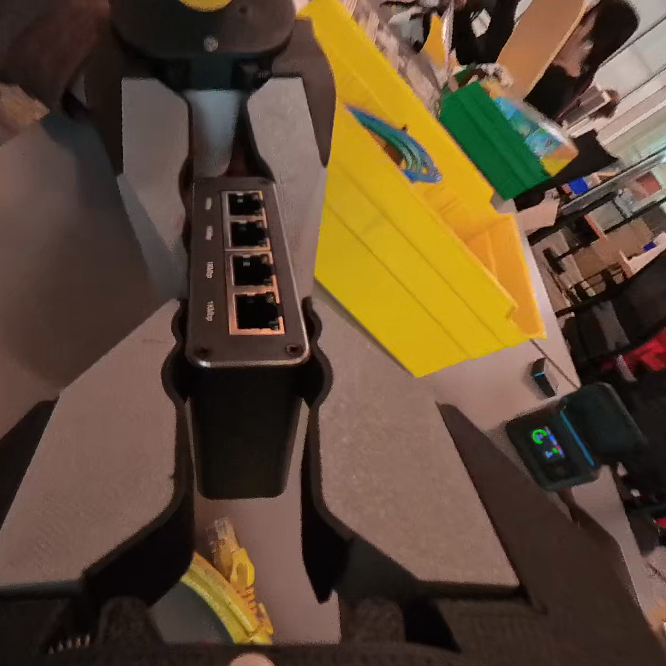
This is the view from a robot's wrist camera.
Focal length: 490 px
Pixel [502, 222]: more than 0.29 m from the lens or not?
yep

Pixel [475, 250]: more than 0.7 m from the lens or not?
nope

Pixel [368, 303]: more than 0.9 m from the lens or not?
nope

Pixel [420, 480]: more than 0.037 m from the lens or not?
yep

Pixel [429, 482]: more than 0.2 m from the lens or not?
nope

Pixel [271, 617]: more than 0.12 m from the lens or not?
yep

